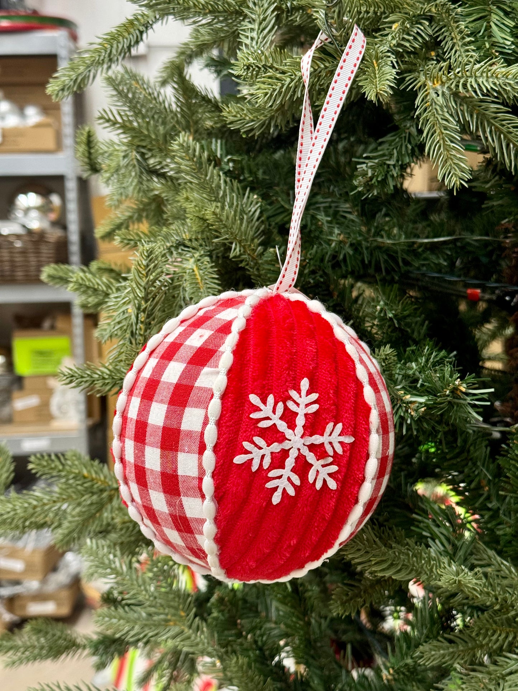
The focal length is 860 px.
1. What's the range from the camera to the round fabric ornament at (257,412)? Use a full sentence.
Looking through the camera, the round fabric ornament at (257,412) is about 28.8 centimeters away.
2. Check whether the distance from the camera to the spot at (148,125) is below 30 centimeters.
no
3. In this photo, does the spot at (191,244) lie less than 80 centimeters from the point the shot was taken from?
yes
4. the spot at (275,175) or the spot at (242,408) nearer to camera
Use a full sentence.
Checking the spot at (275,175) against the spot at (242,408), the one with less depth is the spot at (242,408).
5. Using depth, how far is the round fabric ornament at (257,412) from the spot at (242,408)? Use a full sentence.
Taking depth into account, the round fabric ornament at (257,412) and the spot at (242,408) are 0.5 centimeters apart.
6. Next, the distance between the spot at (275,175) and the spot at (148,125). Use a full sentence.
In the real scene, the spot at (275,175) and the spot at (148,125) are separated by 6.8 centimeters, point to point.
